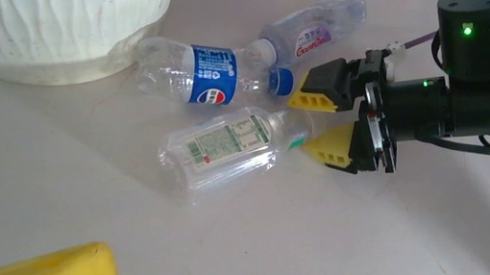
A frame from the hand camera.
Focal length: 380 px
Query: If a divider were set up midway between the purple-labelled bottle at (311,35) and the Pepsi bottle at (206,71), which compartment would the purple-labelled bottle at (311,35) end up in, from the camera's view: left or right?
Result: right
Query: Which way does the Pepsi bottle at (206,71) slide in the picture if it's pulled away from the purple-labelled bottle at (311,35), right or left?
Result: left
